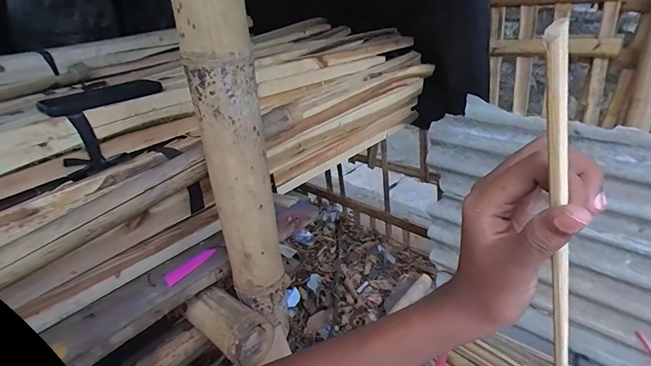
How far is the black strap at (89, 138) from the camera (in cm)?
59.6
